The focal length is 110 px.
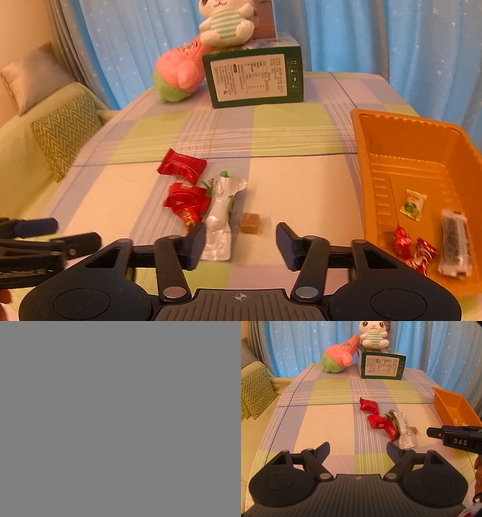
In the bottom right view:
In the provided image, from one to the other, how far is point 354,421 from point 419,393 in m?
0.330

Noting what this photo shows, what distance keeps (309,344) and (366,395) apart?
30.52 inches

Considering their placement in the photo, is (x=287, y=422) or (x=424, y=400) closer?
(x=287, y=422)

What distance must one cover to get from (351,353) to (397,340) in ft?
1.258

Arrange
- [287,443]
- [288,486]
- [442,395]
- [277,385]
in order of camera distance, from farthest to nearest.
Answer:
[277,385], [442,395], [287,443], [288,486]

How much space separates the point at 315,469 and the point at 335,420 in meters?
0.241

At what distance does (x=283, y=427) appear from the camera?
27.0 centimetres

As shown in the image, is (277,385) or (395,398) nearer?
(395,398)

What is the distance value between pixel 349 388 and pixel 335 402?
3.68 inches

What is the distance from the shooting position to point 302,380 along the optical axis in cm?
46.1

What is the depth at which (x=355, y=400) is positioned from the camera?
1.204ft

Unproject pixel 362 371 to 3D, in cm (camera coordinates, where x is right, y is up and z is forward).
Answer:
(1.7, 19.2, 46.0)

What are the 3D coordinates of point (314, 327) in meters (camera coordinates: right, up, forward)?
(-0.340, 0.682, 0.612)

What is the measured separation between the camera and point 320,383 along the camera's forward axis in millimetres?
437

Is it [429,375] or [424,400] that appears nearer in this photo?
[424,400]

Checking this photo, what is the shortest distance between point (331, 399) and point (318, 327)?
68.9 centimetres

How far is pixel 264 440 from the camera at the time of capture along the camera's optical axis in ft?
0.757

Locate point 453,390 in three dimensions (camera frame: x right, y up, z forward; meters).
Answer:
(0.907, 0.244, 0.769)

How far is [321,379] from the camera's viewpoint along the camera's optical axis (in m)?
0.464

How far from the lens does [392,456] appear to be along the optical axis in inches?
4.49

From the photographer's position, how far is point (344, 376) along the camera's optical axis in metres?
0.492

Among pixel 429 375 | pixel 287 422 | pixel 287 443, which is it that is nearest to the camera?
pixel 287 443

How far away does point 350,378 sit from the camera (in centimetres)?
47.7
